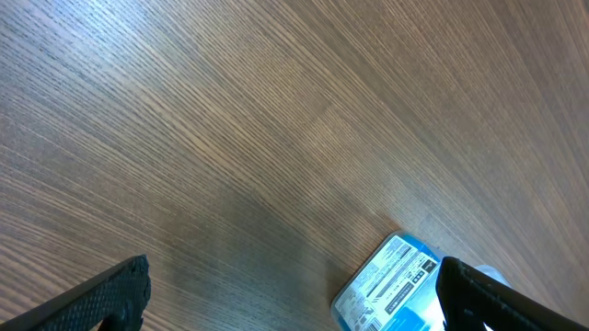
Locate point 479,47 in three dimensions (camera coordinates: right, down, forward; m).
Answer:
(0.177, -0.114, 0.284)

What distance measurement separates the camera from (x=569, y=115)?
352 mm

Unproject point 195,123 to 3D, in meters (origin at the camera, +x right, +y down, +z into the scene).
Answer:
(-0.071, -0.030, 0.213)

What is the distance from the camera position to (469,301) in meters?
0.08

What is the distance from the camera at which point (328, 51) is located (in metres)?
0.23

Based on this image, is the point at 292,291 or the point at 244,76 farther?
the point at 292,291

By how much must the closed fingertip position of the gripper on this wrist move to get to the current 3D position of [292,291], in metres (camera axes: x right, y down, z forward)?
(-0.002, 0.082, 0.179)

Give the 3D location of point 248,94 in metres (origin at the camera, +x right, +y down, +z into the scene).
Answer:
(-0.035, -0.053, 0.221)

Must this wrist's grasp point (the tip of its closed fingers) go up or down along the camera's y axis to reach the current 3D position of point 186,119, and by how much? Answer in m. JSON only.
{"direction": "up", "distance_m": 0.066}

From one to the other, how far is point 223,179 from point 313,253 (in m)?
0.11

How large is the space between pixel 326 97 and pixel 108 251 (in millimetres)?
199

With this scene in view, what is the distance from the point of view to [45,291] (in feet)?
0.67

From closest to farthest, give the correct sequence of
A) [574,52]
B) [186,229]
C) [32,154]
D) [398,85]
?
[32,154], [186,229], [398,85], [574,52]

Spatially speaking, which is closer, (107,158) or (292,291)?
(107,158)

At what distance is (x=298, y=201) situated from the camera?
0.26m

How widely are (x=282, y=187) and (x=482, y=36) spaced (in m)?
0.24

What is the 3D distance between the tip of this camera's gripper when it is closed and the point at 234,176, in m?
0.15

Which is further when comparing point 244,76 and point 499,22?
point 499,22

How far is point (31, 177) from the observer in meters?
0.19

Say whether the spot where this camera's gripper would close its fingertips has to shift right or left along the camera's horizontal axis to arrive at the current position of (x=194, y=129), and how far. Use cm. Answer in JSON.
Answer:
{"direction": "left", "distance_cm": 7.1}

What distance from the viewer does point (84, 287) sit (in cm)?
7.1

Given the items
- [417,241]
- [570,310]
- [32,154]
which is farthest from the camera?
[570,310]

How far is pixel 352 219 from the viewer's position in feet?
0.91

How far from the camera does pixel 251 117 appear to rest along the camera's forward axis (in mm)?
226

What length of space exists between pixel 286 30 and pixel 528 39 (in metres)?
0.26

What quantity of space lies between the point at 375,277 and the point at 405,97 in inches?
6.58

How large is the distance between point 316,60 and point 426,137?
0.440 ft
